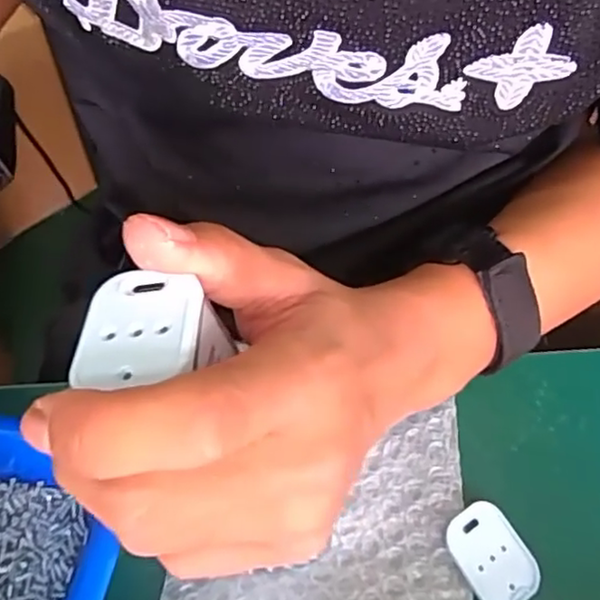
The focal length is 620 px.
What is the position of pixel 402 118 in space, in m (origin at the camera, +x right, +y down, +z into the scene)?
(0.043, -0.076, 0.244)

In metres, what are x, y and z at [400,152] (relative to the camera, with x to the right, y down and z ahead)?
(0.051, -0.074, 0.296)

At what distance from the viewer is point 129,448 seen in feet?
0.461

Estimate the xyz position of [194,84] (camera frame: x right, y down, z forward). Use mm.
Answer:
(-45, -93, 260)

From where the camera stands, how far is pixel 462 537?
28.0cm

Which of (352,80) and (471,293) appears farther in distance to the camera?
(471,293)

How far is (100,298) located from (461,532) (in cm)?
19.2

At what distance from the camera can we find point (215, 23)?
0.216 m

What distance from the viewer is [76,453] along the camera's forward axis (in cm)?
14.1

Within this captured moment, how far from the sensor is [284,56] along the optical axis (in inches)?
8.85

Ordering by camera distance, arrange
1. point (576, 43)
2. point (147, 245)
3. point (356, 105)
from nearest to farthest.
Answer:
point (147, 245)
point (576, 43)
point (356, 105)

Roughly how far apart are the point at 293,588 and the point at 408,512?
0.057 m

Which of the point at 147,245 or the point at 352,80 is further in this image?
the point at 352,80

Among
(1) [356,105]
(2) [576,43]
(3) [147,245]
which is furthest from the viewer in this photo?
(1) [356,105]

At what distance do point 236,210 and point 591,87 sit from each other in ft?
0.606

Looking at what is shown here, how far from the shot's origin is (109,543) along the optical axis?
258 mm

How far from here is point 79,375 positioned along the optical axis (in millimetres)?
162

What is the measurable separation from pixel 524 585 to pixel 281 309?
0.168 m

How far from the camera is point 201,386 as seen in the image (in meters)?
0.145

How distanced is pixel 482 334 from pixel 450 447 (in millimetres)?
70

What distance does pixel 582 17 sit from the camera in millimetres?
191

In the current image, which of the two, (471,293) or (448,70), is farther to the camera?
(471,293)

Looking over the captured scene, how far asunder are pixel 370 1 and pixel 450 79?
49 millimetres
